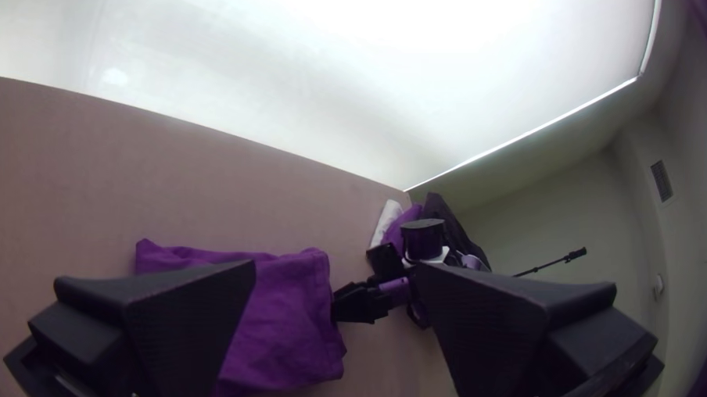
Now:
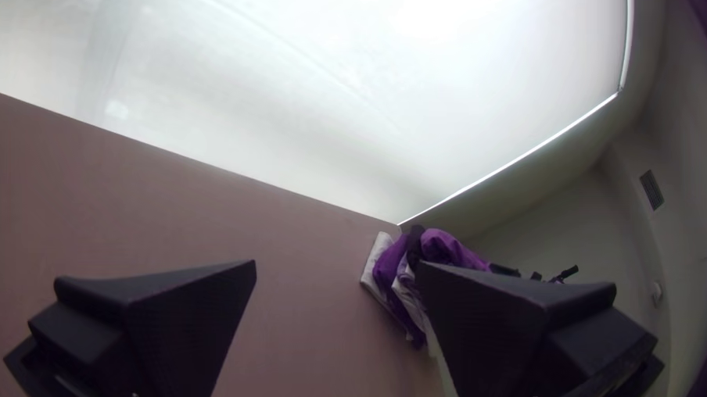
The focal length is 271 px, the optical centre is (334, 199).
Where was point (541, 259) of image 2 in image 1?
[547, 239]
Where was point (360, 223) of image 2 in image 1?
[366, 190]
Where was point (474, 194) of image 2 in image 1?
[483, 164]
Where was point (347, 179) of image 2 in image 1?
[353, 141]
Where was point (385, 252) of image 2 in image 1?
[395, 223]
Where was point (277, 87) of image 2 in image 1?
[277, 35]
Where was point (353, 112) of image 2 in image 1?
[364, 66]
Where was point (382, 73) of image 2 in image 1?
[398, 25]
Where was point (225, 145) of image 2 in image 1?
[218, 103]
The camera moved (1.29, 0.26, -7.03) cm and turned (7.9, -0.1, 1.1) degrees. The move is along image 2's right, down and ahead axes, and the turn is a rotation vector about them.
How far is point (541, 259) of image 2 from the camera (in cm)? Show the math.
Match in image 1: (547, 239)
Lens distortion: too large to triangulate
Estimated depth ≈ 145.2 cm
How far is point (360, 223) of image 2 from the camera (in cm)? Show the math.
Match in image 1: (366, 190)
Lens distortion: small
With the camera's turn undone = (366, 190) rotated by (-7.9, 0.1, -1.1) degrees = (367, 227)
Parallax in x = 367 - 360 = 7 px, too small to triangulate
Estimated depth ≈ 77.0 cm
